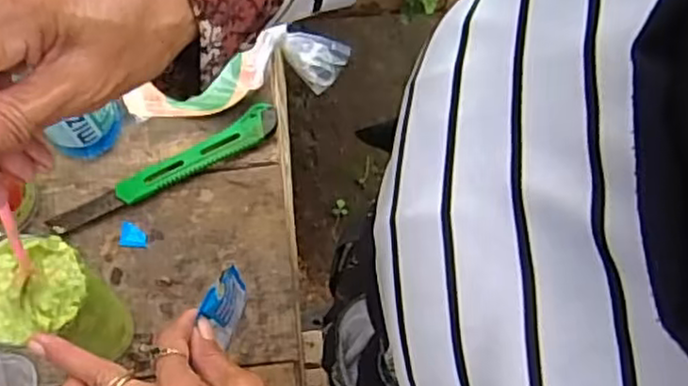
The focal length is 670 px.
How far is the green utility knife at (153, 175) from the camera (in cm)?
53.8
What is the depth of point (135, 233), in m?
0.530
